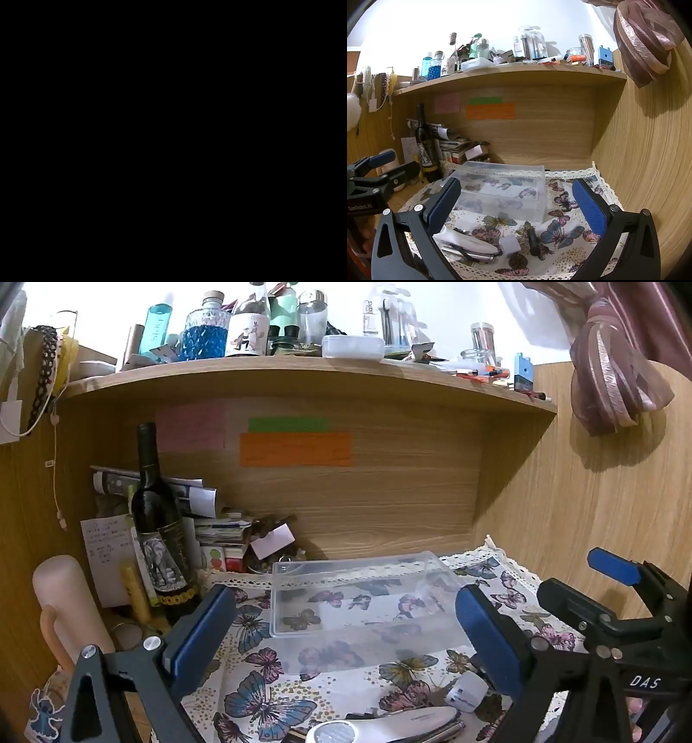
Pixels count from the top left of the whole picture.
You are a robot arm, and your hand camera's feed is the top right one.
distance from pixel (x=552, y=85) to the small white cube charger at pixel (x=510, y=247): 50.0 cm
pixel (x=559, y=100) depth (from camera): 46.1 cm
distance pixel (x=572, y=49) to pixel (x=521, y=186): 47.1 cm
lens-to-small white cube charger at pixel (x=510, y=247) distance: 18.3 cm
